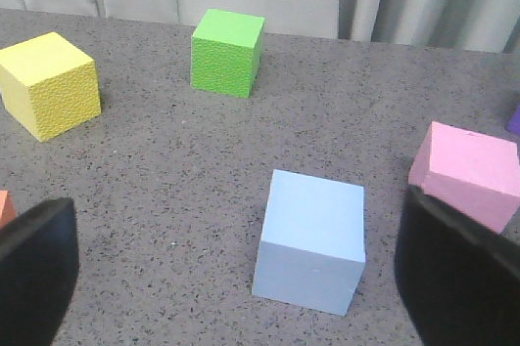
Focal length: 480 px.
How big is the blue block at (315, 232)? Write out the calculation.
True size ≈ 8.1 cm
Endpoints: (301, 305), (326, 180)
Apparent size = sqrt((326 - 301)^2 + (305 - 180)^2) = 127 px
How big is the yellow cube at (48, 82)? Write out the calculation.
True size ≈ 8.6 cm
Endpoints: (33, 38), (65, 130)
Apparent size = sqrt((65 - 33)^2 + (130 - 38)^2) = 97 px
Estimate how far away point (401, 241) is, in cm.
9.9
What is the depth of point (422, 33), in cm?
60.5
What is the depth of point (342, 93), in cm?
50.3
